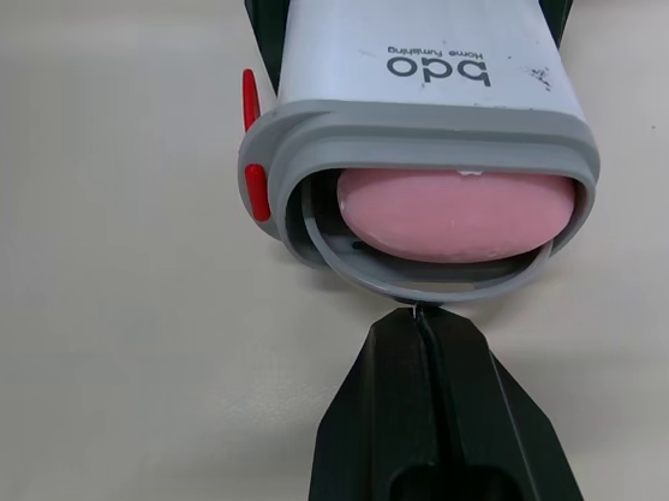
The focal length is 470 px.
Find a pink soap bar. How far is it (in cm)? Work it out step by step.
Position in the image: (418, 215)
Opposite edges: (343, 214), (570, 219)
Size in the image = √((570 - 343)² + (219 - 214)²) = 227 px
Physical size ≈ 4.4 cm
Distance from the camera = focal length · physical size / size in the image = 470 · 4.4 / 227 = 9.1 cm
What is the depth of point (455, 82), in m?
0.088
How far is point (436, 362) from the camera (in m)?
0.074
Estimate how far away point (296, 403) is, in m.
0.120
